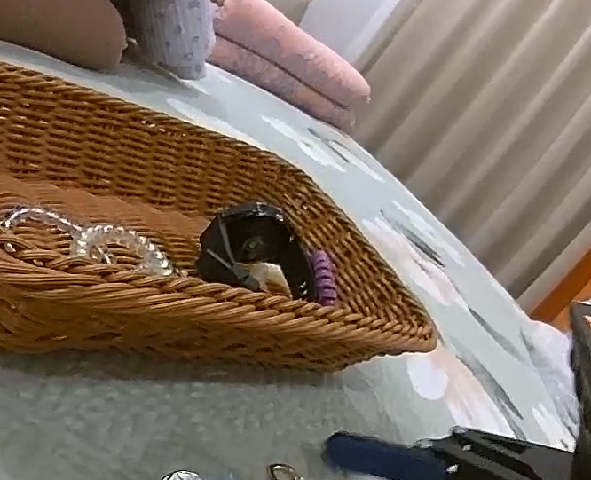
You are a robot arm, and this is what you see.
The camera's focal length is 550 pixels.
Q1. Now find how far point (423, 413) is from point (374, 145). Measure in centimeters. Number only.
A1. 207.8

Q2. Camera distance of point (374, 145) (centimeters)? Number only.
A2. 237.8

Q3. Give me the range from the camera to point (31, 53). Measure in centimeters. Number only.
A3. 56.4

